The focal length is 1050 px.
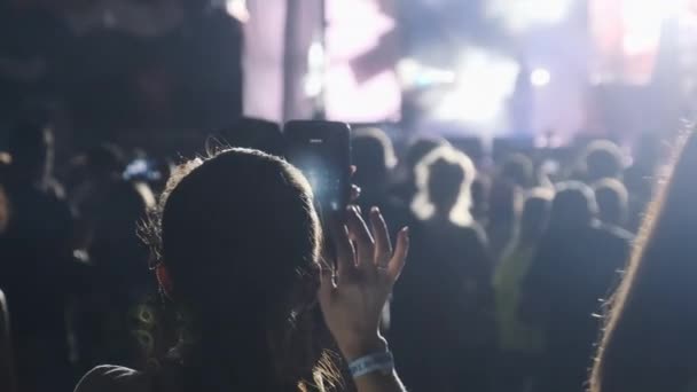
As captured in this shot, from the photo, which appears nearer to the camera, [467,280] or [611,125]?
[467,280]

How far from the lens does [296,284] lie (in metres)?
1.96

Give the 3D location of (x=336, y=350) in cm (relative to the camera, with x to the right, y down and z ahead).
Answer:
(-3, 35, 242)

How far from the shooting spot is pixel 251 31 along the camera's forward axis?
1394cm

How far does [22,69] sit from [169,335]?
724 inches

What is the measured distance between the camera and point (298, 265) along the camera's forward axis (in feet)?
6.41

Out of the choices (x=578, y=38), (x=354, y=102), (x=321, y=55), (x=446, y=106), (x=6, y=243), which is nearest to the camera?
(x=6, y=243)

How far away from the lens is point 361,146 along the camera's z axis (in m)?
5.71

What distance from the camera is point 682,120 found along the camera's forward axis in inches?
82.4

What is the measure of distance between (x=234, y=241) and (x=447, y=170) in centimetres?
399

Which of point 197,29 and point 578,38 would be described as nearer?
point 197,29

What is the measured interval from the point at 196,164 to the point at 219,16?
51.7 feet

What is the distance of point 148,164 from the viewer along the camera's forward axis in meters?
7.34

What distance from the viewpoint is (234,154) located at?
1.97 m

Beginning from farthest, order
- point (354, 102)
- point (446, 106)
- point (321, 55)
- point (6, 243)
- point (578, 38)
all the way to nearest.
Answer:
point (578, 38)
point (446, 106)
point (354, 102)
point (321, 55)
point (6, 243)

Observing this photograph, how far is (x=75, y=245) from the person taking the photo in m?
5.69

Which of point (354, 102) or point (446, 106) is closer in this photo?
point (354, 102)

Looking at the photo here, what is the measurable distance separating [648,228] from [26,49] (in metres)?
19.1

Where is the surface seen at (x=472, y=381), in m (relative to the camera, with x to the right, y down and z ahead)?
(0.76, 1.12, 6.38)

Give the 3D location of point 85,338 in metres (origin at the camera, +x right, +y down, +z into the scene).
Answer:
(-1.64, 0.89, 6.55)

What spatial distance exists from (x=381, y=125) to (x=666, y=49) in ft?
15.5

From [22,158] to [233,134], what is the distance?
2901mm

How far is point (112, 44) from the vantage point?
19328 millimetres
